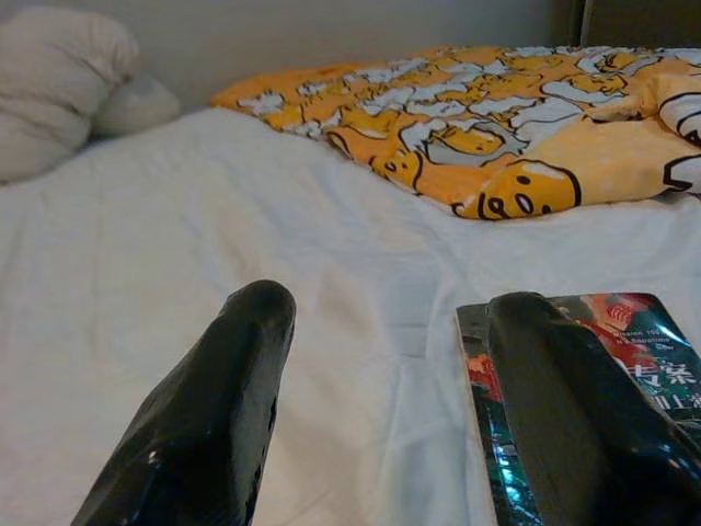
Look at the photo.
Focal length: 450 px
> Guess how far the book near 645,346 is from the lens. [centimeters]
Roughly 27.8cm.
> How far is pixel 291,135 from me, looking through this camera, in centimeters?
Roughly 78.5cm.
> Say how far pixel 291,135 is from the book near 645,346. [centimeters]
Roughly 65.5cm.
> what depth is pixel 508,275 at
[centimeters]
Roughly 36.7cm.
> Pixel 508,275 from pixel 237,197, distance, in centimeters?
Roughly 37.3cm.
